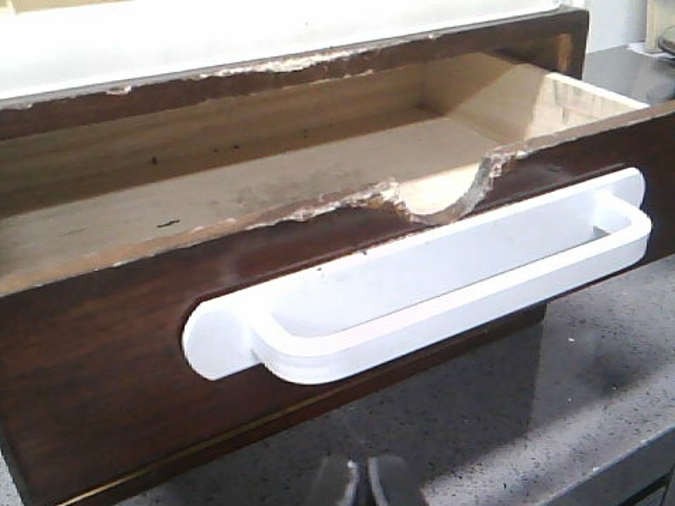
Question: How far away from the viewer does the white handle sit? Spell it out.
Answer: Eleven inches.

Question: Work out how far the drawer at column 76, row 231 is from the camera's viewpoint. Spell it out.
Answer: Fourteen inches.

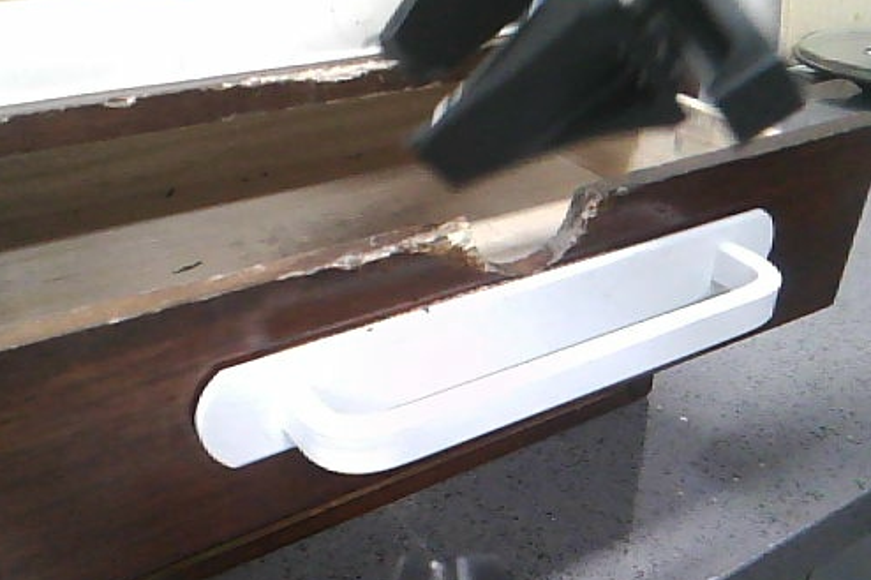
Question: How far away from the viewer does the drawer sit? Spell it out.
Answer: Fifteen inches.

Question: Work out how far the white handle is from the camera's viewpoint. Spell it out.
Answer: Nine inches.

